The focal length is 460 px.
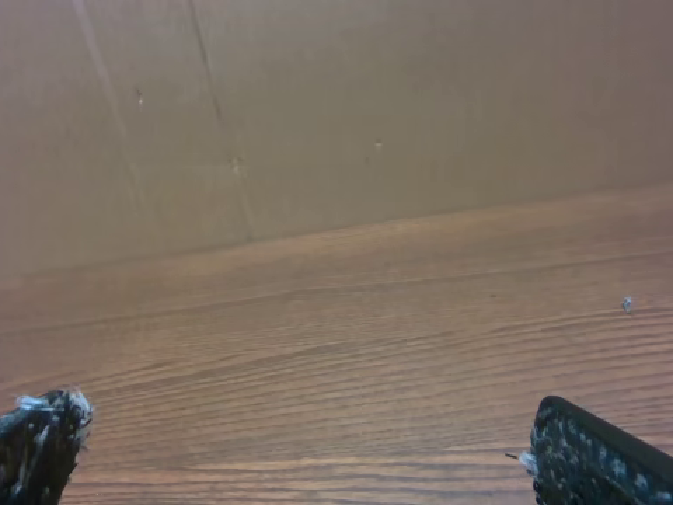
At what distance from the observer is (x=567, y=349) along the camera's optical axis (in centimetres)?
35.4

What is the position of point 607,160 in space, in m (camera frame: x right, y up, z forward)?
(0.340, 0.116, 0.586)

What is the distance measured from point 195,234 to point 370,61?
338 millimetres

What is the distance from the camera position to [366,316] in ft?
1.437

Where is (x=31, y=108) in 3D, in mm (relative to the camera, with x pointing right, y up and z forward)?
(-407, 192, 581)

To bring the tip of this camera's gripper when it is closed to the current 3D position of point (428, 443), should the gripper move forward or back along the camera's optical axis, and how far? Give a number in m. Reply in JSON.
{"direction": "forward", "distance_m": 0.204}

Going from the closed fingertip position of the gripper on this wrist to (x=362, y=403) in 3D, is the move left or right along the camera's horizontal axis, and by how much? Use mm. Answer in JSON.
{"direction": "right", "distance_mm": 24}

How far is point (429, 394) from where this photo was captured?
0.337 m

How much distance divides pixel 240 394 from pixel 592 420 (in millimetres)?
325

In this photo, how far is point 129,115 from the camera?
1.909 ft

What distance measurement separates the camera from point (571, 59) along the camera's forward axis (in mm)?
536

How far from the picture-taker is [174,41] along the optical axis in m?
0.540

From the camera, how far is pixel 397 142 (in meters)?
0.585

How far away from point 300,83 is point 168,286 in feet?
0.996

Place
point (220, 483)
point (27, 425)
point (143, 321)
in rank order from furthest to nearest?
point (143, 321) > point (220, 483) > point (27, 425)

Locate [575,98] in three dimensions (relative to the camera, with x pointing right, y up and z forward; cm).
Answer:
(28.5, 18.4, 55.5)

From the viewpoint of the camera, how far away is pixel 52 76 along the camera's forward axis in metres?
0.562

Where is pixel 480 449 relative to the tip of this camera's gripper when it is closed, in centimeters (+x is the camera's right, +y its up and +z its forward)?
(9.5, -8.9, 19.4)

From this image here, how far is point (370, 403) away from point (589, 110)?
45.6 centimetres

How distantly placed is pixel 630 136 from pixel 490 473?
1.594ft

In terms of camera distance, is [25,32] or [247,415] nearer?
[247,415]

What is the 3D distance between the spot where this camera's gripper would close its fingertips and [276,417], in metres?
0.266

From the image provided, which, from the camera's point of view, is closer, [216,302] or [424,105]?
[216,302]

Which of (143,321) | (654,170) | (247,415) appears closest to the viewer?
(247,415)

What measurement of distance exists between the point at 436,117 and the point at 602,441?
537mm

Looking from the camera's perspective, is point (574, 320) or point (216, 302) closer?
point (574, 320)

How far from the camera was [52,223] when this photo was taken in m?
0.656
